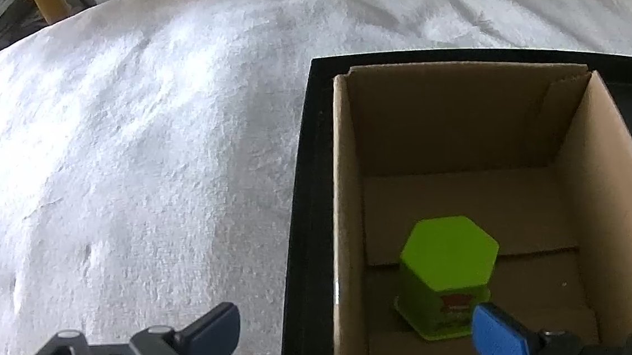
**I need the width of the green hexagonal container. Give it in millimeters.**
45

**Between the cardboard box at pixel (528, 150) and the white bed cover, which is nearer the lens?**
cardboard box

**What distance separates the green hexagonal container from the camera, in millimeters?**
202

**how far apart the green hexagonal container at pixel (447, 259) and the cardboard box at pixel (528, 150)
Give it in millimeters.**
115

